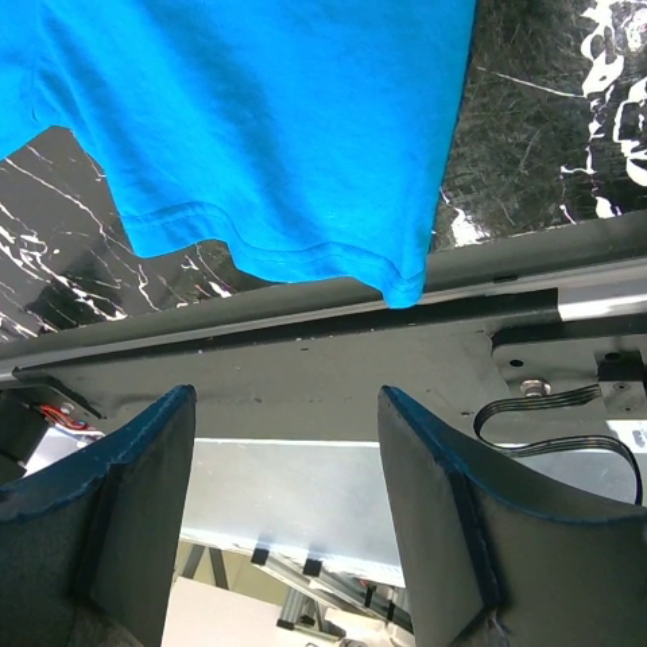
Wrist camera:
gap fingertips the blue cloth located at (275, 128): 10.1 centimeters.
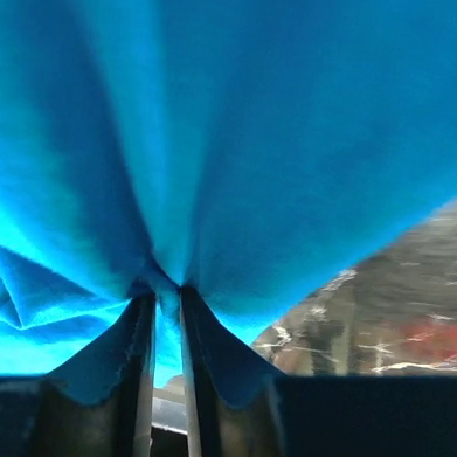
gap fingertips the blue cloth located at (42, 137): 7.3 centimeters.
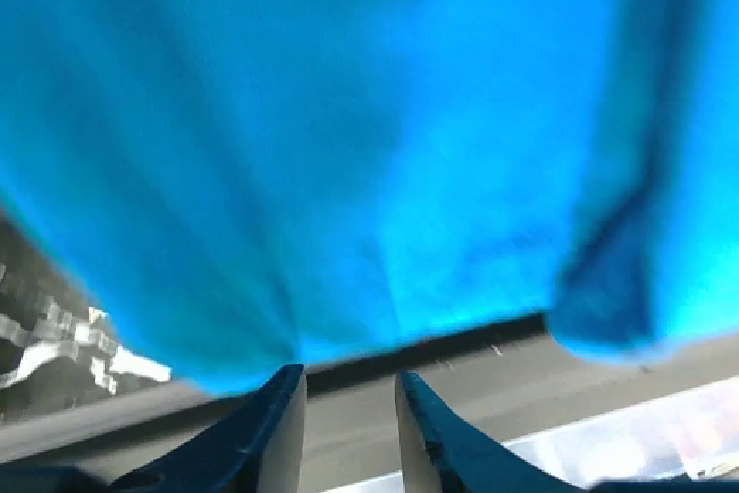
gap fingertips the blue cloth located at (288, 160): 7.3 centimeters.
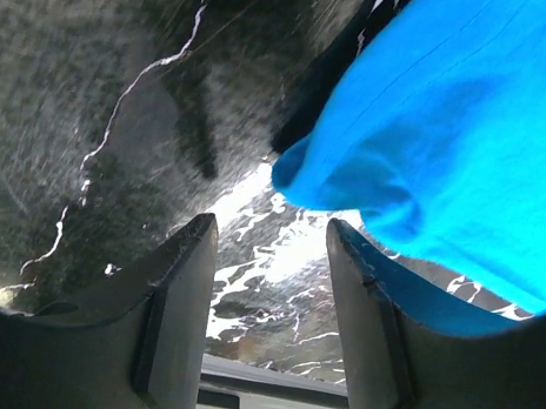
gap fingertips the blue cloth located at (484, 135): 6.9 centimeters.
